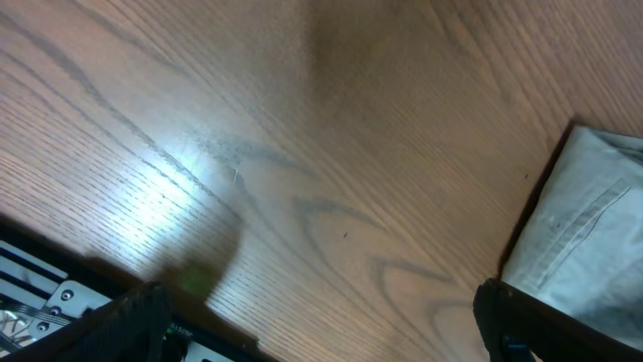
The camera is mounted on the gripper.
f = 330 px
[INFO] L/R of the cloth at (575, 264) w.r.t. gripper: right
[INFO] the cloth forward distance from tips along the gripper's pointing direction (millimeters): 200
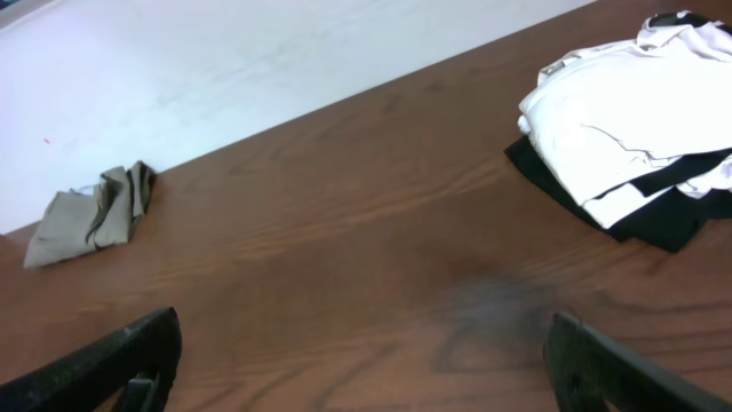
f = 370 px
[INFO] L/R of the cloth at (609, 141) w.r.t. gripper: right
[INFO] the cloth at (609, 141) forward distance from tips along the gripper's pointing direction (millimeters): 261
